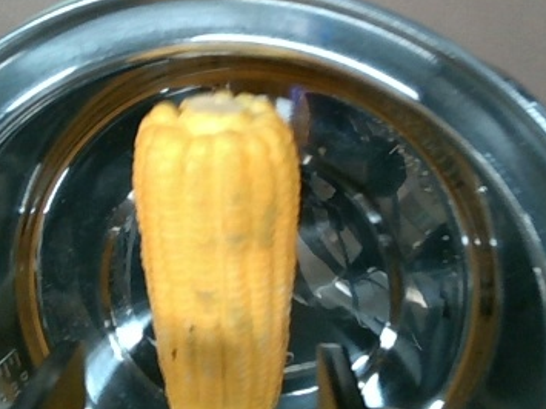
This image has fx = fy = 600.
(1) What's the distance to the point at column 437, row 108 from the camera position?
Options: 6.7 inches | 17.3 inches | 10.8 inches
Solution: 6.7 inches
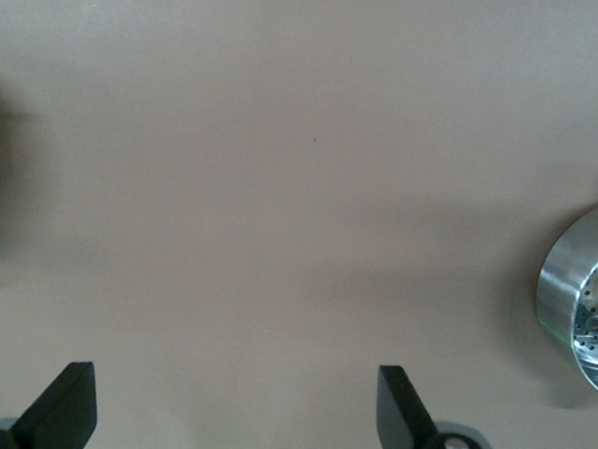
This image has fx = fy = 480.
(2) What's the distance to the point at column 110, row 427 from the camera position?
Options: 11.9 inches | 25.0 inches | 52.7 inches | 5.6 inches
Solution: 25.0 inches
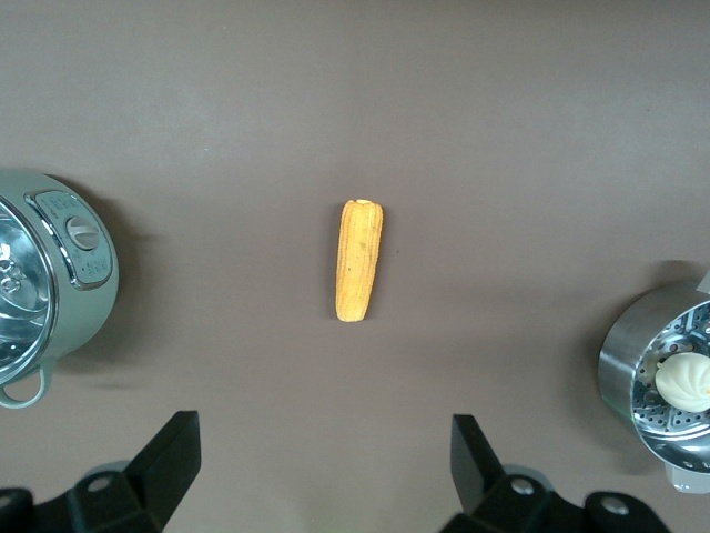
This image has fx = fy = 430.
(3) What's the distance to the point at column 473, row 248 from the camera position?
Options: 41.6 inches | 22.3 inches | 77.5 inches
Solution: 22.3 inches
